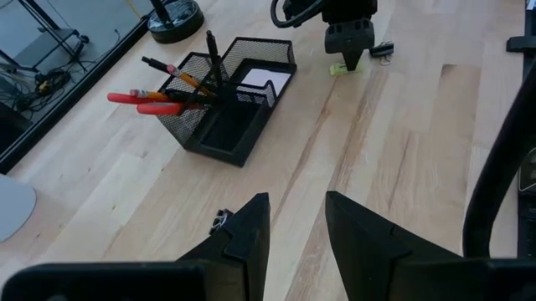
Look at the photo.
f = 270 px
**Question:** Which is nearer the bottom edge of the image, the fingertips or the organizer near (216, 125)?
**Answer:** The fingertips are closer to the bottom edge than the organizer near (216, 125).

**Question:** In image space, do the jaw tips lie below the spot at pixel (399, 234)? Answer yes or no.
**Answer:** No.

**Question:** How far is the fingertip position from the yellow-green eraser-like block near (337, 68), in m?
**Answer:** The fingertips are 0.375 m from the yellow-green eraser-like block near (337, 68).

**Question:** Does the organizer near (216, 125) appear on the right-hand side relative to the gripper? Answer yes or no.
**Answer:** no

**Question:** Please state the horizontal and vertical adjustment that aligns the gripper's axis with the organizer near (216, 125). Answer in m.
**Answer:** The in-plane displacement from the gripper axis to the organizer near (216, 125) amounts to 0.092 m left and 0.044 m down.

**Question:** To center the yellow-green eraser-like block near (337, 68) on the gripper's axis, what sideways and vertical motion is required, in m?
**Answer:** In the gripper's frame, pointing the fingers straight at the yellow-green eraser-like block near (337, 68) calls for a shift of 0.097 m right and 0.036 m up.

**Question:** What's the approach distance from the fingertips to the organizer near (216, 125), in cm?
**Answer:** Around 29.9 cm forward.

